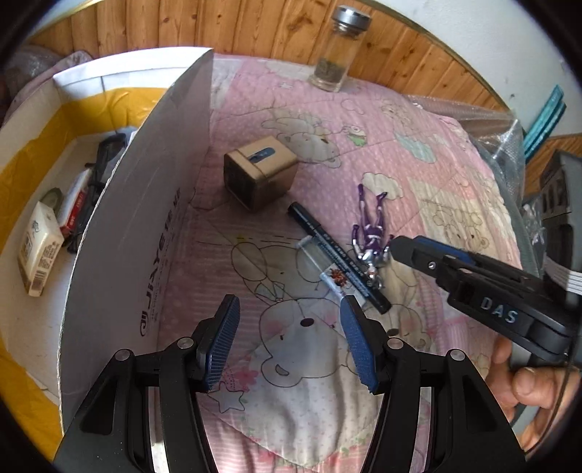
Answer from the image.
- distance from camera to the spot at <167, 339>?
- Estimated at 144 millimeters.
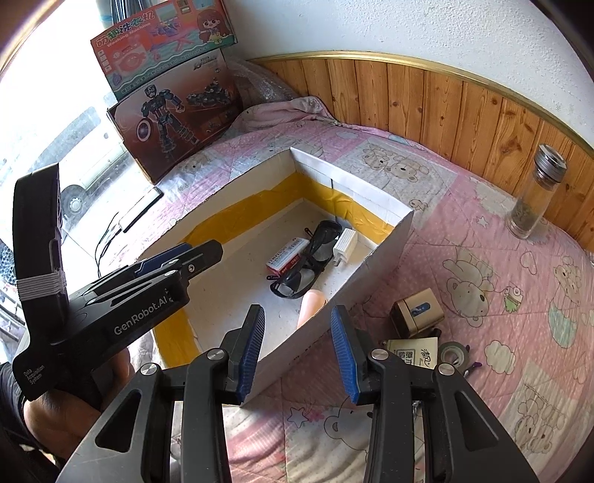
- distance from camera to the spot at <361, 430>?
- Estimated at 203 millimeters.
